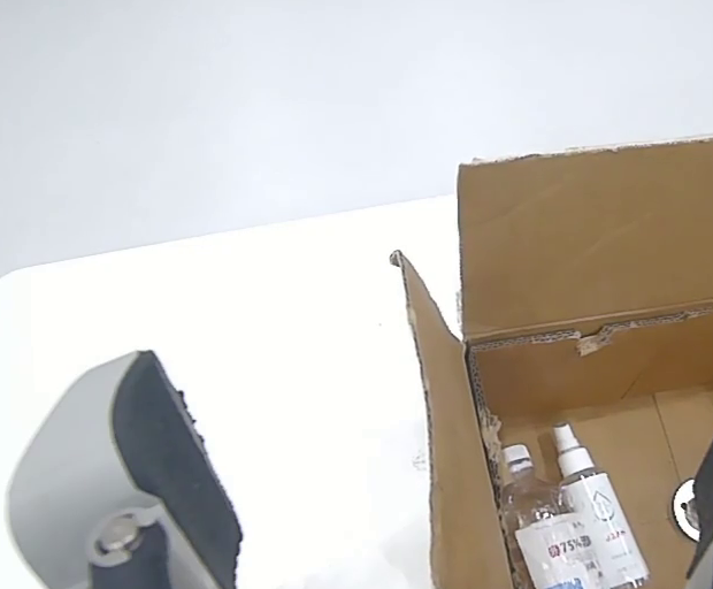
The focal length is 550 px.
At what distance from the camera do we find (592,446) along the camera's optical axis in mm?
440

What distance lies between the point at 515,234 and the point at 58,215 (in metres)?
1.46

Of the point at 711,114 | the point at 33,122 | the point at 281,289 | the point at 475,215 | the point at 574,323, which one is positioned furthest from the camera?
the point at 33,122

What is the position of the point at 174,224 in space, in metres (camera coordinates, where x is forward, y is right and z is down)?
(1.444, -0.434, -0.163)

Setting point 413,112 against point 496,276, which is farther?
point 413,112

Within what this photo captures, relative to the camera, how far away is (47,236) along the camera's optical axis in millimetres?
1464

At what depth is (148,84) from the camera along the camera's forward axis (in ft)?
5.63

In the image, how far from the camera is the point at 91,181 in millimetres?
1544

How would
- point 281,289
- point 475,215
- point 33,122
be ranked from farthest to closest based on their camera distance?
point 33,122
point 281,289
point 475,215

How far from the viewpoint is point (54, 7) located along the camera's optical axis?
76.78 inches

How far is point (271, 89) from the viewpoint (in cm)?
166.8

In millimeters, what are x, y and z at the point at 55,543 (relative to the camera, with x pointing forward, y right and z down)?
(87, -46, 38)

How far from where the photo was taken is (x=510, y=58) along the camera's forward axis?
1.66 metres

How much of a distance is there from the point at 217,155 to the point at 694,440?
137.7 centimetres

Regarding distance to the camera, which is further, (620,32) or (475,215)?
(620,32)

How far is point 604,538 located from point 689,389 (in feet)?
0.57

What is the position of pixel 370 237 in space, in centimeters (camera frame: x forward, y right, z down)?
(58.7, 1.6, -5.8)

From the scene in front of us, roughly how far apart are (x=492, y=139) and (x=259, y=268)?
1094 millimetres

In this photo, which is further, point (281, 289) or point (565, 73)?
point (565, 73)

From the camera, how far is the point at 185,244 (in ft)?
2.00

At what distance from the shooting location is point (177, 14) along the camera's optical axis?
187.6 centimetres

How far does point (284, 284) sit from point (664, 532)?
16.39 inches

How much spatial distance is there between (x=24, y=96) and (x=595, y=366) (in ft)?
6.03
